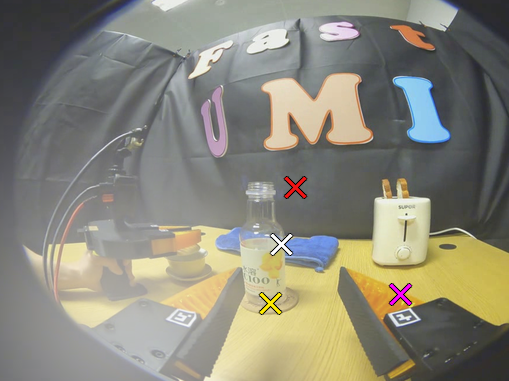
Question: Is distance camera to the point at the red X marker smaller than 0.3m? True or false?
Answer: false

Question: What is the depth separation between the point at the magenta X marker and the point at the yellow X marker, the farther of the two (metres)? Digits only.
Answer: 0.163

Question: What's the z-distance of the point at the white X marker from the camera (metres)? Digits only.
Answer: 0.240

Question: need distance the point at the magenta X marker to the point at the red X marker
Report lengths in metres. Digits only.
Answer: 0.562

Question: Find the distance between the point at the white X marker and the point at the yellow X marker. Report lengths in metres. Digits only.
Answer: 0.113

